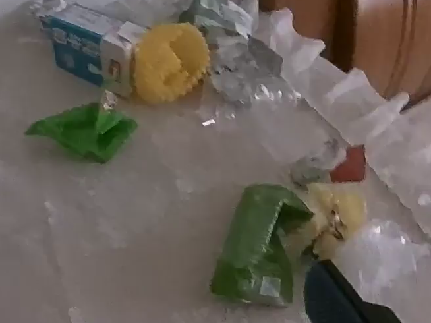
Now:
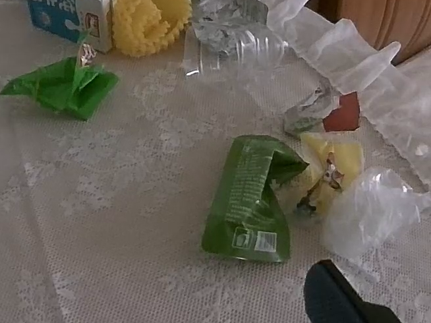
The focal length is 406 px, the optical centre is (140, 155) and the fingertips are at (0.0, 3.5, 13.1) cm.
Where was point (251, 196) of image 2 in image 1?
[258, 243]
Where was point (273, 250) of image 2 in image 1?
[277, 295]
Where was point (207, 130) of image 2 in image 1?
[220, 178]
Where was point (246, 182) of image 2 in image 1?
[255, 230]
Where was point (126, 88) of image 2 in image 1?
[144, 134]
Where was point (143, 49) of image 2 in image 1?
[163, 96]
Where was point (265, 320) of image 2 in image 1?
out of view
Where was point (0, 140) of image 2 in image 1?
[23, 178]
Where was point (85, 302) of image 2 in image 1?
out of view
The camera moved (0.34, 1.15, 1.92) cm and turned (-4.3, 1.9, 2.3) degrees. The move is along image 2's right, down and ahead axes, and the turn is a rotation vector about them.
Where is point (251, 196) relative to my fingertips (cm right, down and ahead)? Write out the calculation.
Same point in image 1: (258, 243)
Lens distortion: too large to triangulate
Estimated depth ≈ 25.5 cm
Right of the camera ≈ 7.2 cm
Down from the camera ≈ 2.6 cm
Offset = (right, down, depth) - fingertips = (7.2, 2.6, 25.5) - (0.0, 3.5, 13.1) = (7.2, -0.9, 12.4) cm
Between the fingers? no
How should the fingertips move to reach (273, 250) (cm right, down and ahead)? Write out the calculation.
Same point in image 1: (277, 295)
Lens distortion: too large to triangulate
Estimated depth ≈ 25.5 cm
Right of the camera ≈ 8.9 cm
Down from the camera ≈ 6.3 cm
Offset = (right, down, depth) - fingertips = (8.9, 6.3, 25.5) - (0.0, 3.5, 13.1) = (8.9, 2.8, 12.4) cm
Between the fingers? no
